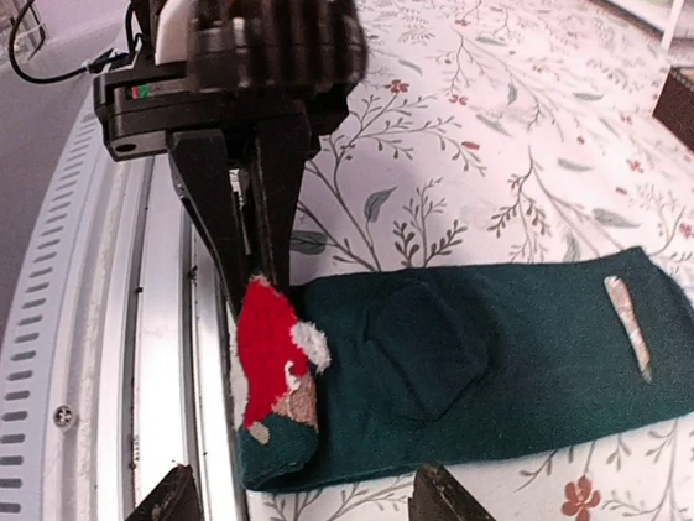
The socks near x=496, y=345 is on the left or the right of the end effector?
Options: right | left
right
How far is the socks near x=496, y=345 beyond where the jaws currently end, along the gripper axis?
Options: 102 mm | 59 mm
59 mm
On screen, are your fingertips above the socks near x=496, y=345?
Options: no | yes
no
